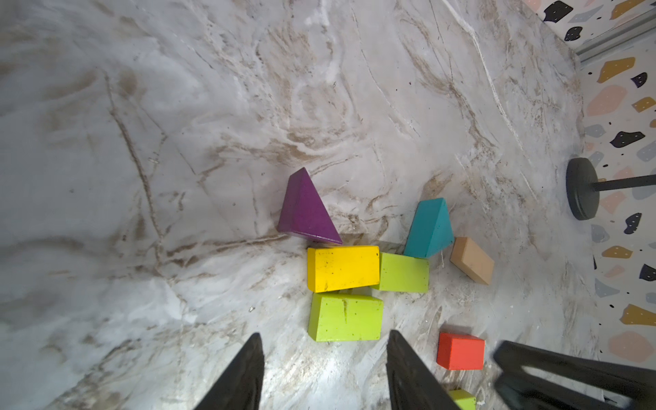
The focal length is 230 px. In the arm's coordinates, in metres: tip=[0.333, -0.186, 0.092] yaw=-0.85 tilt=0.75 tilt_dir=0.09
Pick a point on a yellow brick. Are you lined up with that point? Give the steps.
Yellow brick: pixel (342, 267)
Spot straight below the gripper: (271, 299)
Error right in the picture ≈ 0.050 m
Error up in the picture ≈ 0.020 m
Picture right, in the arm's axes = (cos(yaw), sin(yaw)) = (cos(-0.85), sin(-0.85)) = (0.660, -0.751)
Picture up, in the arm's axes = (-sin(yaw), cos(yaw)) = (0.751, 0.660)
Move = error right × picture right + error up × picture up = 0.050 × (0.660, -0.751) + 0.020 × (0.751, 0.660) = (0.048, -0.024) m
Target = tip + move = (0.333, -0.186) + (0.048, -0.024) = (0.381, -0.210) m
Distance to move = √(0.048² + (-0.024)²) = 0.054 m
Lined up (within 0.02 m)? 0.054 ≥ 0.02, so no
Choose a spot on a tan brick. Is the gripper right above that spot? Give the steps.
Tan brick: pixel (470, 258)
Spot straight below the gripper: (271, 299)
Error right in the picture ≈ 0.215 m
Error up in the picture ≈ 0.020 m
Picture right, in the arm's axes = (cos(yaw), sin(yaw)) = (cos(-0.85), sin(-0.85)) = (0.660, -0.751)
Picture up, in the arm's axes = (-sin(yaw), cos(yaw)) = (0.751, 0.660)
Move = error right × picture right + error up × picture up = 0.215 × (0.660, -0.751) + 0.020 × (0.751, 0.660) = (0.157, -0.148) m
Target = tip + move = (0.333, -0.186) + (0.157, -0.148) = (0.490, -0.334) m
Distance to move = √(0.157² + (-0.148)²) = 0.216 m
Lined up (within 0.02 m)? 0.216 ≥ 0.02, so no
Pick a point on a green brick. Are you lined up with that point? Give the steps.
Green brick: pixel (344, 316)
Spot straight below the gripper: (271, 299)
Error right in the picture ≈ 0.052 m
Error up in the picture ≈ -0.015 m
Picture right, in the arm's axes = (cos(yaw), sin(yaw)) = (cos(-0.85), sin(-0.85)) = (0.660, -0.751)
Picture up, in the arm's axes = (-sin(yaw), cos(yaw)) = (0.751, 0.660)
Move = error right × picture right + error up × picture up = 0.052 × (0.660, -0.751) + (-0.015) × (0.751, 0.660) = (0.023, -0.049) m
Target = tip + move = (0.333, -0.186) + (0.023, -0.049) = (0.356, -0.235) m
Distance to move = √(0.023² + (-0.049)²) = 0.054 m
Lined up (within 0.02 m)? 0.054 ≥ 0.02, so no
